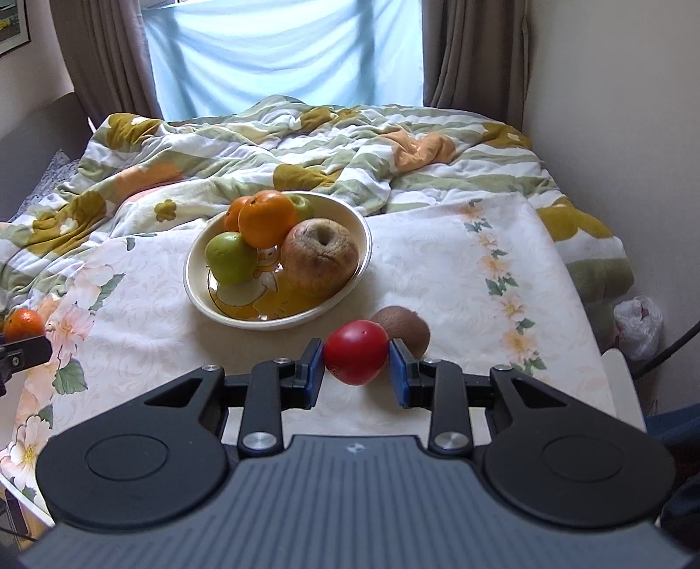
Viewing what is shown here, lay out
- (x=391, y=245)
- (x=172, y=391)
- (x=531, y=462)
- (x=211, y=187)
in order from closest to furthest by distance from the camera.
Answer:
1. (x=531, y=462)
2. (x=172, y=391)
3. (x=391, y=245)
4. (x=211, y=187)

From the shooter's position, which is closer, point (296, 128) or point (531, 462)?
point (531, 462)

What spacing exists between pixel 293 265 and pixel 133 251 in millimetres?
282

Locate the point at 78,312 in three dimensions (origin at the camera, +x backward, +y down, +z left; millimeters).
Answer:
(-306, 56, 357)

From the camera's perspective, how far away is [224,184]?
29.60 inches

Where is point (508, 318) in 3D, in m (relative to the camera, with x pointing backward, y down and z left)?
(-0.282, 0.047, -0.146)

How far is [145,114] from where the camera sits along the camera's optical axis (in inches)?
46.59

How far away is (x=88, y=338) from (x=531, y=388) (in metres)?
0.41

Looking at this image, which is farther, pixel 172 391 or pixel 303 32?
pixel 303 32

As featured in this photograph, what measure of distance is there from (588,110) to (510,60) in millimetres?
516

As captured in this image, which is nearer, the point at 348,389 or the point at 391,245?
the point at 348,389

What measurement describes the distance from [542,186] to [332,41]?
107.5cm

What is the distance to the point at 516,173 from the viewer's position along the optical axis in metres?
0.77

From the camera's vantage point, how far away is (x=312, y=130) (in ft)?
3.45

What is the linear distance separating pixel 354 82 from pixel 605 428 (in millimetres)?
1548

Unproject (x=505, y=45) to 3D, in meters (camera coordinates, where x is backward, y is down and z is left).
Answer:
(-0.989, -0.910, -0.617)

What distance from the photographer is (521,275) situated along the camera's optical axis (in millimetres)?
318

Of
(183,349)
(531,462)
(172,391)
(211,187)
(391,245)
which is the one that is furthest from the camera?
(211,187)

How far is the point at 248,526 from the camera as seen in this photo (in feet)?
0.12

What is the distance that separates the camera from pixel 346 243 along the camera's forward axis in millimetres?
282

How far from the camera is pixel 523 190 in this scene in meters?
0.73

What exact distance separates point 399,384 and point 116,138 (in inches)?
49.12

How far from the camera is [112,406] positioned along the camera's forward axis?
0.745 feet
